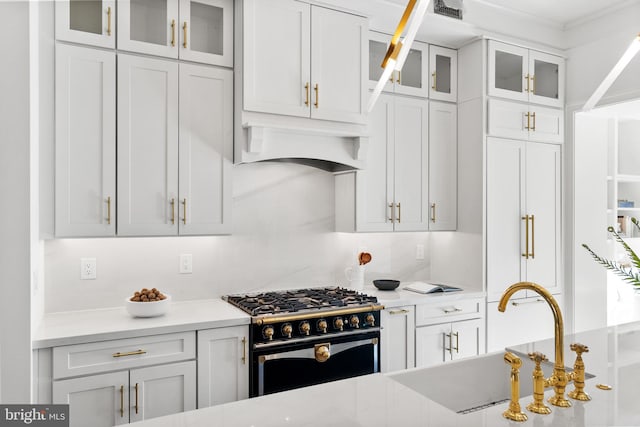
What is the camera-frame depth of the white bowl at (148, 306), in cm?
233.8
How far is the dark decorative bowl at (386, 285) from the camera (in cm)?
318.9
